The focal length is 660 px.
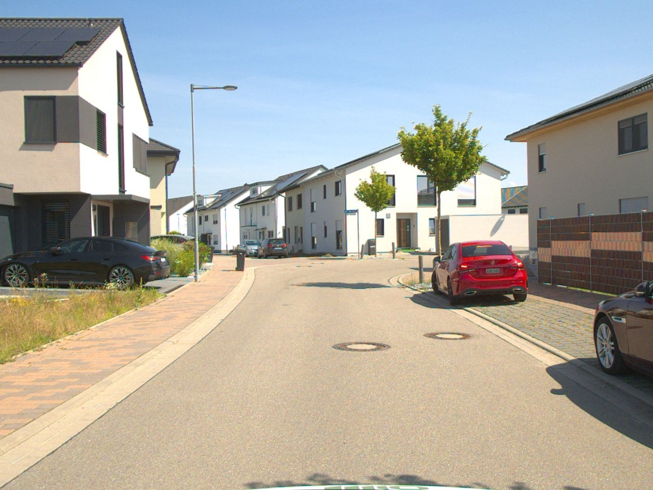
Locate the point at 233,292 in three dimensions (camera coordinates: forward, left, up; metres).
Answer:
(18.02, 2.54, -1.24)

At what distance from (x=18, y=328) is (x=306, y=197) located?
48.9m

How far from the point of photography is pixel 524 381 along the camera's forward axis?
7.27 m

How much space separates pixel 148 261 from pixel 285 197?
47.4m

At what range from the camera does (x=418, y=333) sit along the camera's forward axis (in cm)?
1088

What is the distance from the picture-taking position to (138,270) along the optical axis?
60.4 feet

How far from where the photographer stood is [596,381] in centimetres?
723

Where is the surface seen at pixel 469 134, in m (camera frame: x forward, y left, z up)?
(20.02, -4.38, 3.21)

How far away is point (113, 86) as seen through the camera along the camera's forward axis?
23.9m

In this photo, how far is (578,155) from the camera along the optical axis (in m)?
26.5

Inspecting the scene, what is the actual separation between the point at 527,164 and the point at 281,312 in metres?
20.3

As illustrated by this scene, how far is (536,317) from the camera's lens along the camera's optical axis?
12392 millimetres

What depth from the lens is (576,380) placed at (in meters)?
7.31

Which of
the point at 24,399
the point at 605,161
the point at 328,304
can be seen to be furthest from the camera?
the point at 605,161

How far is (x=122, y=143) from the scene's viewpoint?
1002 inches

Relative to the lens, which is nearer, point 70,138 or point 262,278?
point 70,138

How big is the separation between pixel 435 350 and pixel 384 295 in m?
9.17

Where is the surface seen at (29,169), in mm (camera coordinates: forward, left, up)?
(20086, 8967, 2175)

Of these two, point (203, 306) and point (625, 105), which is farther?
point (625, 105)

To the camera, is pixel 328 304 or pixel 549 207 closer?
pixel 328 304

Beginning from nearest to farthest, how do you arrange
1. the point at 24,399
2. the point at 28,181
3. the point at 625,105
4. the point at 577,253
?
the point at 24,399, the point at 577,253, the point at 28,181, the point at 625,105

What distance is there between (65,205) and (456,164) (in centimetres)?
1243

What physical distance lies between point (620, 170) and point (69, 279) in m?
19.0
